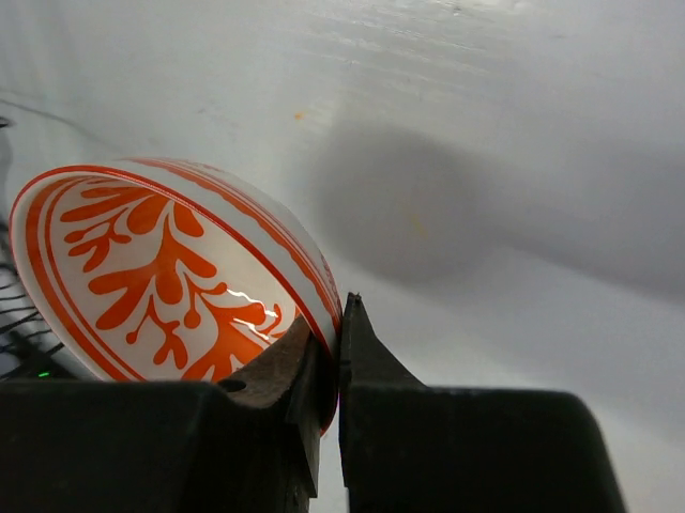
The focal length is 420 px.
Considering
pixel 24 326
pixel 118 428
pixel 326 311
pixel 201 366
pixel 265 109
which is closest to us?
pixel 118 428

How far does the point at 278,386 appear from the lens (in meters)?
0.073

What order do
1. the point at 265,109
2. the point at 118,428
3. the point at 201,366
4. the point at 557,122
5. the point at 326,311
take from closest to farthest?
the point at 118,428 → the point at 326,311 → the point at 557,122 → the point at 201,366 → the point at 265,109

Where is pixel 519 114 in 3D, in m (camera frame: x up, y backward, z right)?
(0.048, -0.144, 0.058)

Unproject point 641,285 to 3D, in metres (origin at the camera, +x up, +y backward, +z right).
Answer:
(-0.011, -0.149, 0.104)

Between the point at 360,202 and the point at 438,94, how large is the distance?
0.060m

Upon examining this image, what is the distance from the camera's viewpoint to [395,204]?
185mm

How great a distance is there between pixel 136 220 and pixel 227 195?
67mm

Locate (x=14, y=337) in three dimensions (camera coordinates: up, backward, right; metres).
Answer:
(-0.111, -0.557, -0.451)

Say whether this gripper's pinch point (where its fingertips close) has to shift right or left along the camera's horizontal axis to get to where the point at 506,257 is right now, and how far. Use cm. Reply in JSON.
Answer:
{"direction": "right", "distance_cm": 6.8}

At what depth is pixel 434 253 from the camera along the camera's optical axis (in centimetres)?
18.7

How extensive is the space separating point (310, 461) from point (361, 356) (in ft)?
0.075

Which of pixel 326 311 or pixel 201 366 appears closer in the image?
pixel 326 311

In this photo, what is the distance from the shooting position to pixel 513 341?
7.38 inches

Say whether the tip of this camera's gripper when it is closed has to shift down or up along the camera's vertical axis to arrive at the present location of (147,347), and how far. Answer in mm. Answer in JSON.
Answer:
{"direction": "down", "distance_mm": 19}

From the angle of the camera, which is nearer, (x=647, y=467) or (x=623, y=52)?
(x=623, y=52)

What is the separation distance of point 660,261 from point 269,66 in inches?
6.72

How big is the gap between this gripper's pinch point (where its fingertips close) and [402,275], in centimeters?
6.1

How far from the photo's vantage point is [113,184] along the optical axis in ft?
0.432

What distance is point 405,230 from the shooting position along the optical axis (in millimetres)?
189

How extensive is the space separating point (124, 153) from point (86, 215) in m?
0.149

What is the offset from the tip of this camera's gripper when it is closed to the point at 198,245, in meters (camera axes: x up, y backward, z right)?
(0.022, -0.018, -0.055)

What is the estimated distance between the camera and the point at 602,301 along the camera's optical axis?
0.522ft

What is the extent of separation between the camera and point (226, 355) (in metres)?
0.176

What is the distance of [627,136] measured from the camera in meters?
0.131

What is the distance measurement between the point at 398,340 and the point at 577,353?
0.278 feet
